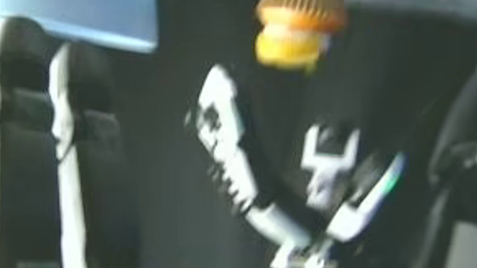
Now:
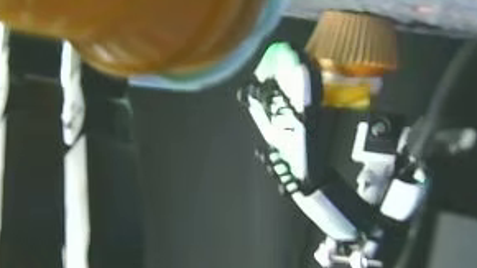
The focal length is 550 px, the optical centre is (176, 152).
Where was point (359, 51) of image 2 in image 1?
[312, 6]
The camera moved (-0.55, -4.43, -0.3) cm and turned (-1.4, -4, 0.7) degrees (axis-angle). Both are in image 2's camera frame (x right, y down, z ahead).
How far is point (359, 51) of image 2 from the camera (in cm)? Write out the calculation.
In image 1: (312, 6)
Lens distortion: small
Corrected for the turn = (312, 6) rotated by (1.4, 4, -0.7) degrees = (353, -14)
Parallax in y = -14 - 51 = -65 px
Pixels from centre = -14 - 152 = -166 px
Depth = (focal length * move down - pixels from centre * move ahead) / parallax = (550 * (-4.43) - (-166) * (-0.3)) / (-65) = (-2436.5 - 49.8) / (-65) = -2486.3 / (-65) = 38.3 cm
